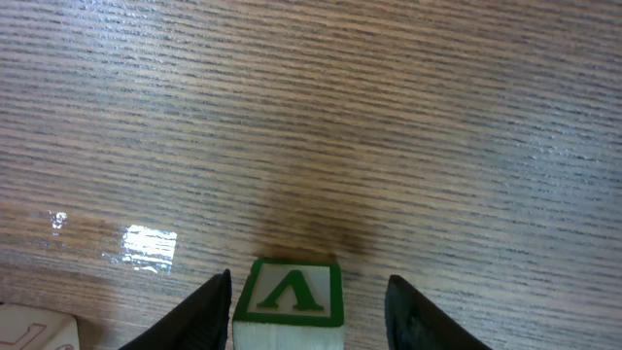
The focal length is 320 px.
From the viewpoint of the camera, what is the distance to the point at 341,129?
0.310 feet

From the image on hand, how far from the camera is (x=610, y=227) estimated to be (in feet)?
0.32

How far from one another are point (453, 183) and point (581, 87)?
4.2 cm

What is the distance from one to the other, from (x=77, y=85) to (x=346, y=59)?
82mm

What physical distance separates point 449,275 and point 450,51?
0.07m

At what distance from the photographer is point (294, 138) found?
0.10 meters

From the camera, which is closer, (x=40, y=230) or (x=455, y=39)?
(x=455, y=39)

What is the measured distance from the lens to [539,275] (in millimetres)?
105

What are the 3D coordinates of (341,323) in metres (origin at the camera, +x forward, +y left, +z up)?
(0.082, -0.009, -0.039)

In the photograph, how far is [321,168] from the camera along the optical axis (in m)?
0.10

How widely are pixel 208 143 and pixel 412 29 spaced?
0.07 meters

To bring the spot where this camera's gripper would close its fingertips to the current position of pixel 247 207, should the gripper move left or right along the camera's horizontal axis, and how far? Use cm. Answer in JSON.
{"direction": "left", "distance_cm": 2.0}

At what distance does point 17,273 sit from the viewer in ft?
0.39

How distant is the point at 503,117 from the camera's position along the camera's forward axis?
0.296ft

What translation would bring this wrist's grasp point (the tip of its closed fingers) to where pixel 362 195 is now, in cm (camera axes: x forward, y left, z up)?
(0.6, -1.7, 2.8)

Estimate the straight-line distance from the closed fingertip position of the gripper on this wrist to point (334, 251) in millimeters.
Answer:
18

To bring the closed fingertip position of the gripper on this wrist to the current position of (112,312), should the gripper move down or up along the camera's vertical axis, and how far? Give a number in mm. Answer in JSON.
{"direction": "down", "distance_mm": 19}

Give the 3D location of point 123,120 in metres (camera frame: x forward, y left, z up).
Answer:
(0.098, 0.057, 0.017)

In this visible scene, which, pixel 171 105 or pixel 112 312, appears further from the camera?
pixel 112 312

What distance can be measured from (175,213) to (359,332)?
79 mm

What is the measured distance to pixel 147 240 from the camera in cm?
11.0

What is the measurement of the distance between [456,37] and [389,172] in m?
0.04

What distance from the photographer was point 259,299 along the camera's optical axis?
8.9cm

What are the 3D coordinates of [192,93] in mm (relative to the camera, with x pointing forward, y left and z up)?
(94, 34, 24)
